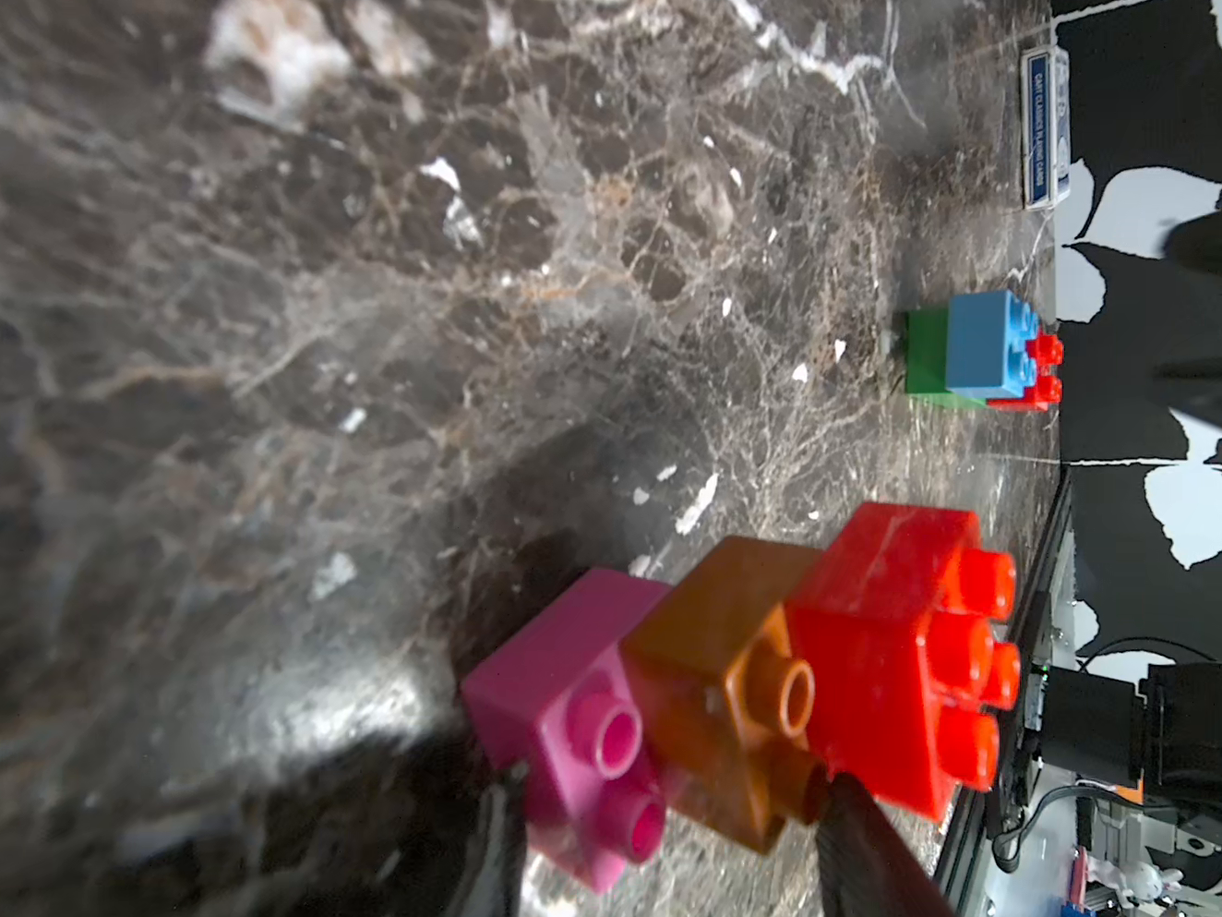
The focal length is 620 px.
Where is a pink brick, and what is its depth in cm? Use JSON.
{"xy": [546, 694], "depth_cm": 8.7}
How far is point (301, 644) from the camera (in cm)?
7.7
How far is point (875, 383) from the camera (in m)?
0.224
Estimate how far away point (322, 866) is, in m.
0.080
